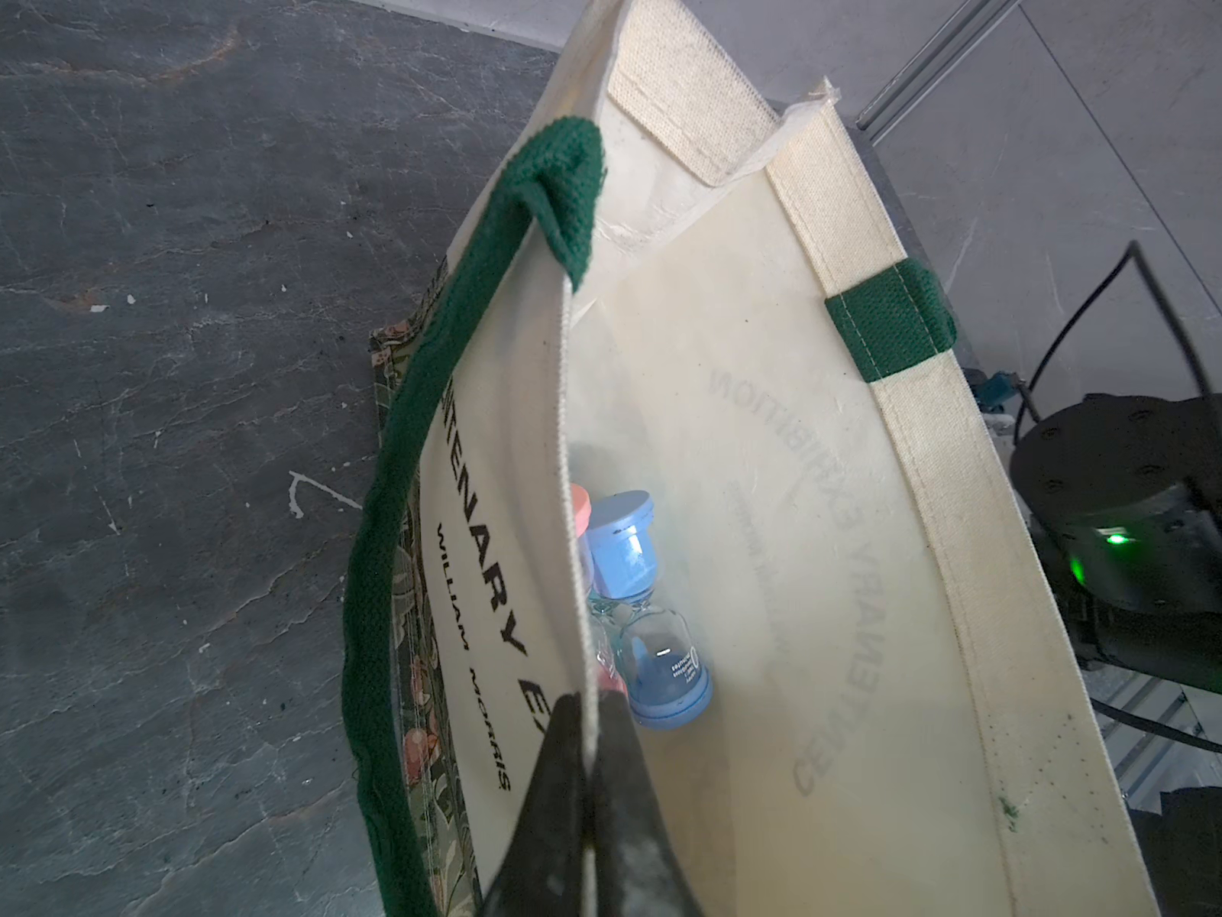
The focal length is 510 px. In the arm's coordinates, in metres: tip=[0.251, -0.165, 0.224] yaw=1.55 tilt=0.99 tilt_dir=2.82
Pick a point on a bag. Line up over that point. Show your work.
Bag: at (681, 329)
Where the gripper would land: (427, 721)
Gap right in the picture ≈ 0.085 m
Gap up in the picture ≈ 0.166 m
Picture right, in the arm's axes = (cos(yaw), sin(yaw)) = (cos(1.55), sin(1.55)) = (0.021, 1.000)
Picture up, in the arm's axes = (-sin(yaw), cos(yaw)) = (-1.000, 0.021)
Move = gap right × picture right + gap up × picture up = 0.085 × (0.021, 1.000) + 0.166 × (-1.000, 0.021) = (-0.164, 0.088) m
New position = tip + move = (0.251, -0.165) + (-0.164, 0.088) = (0.087, -0.077) m
Distance to move = √((-0.164)² + 0.088²) = 0.186 m
Lined up before the move (within 0.02 m)? 0.186 ≥ 0.02, so no
